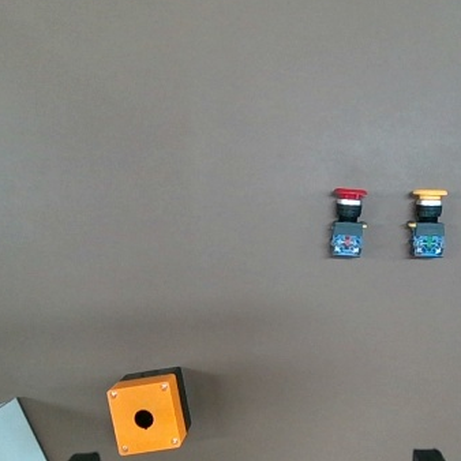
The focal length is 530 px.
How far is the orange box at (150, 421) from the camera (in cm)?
59.1
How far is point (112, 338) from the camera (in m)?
0.65
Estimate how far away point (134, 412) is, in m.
0.59
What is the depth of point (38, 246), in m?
0.64
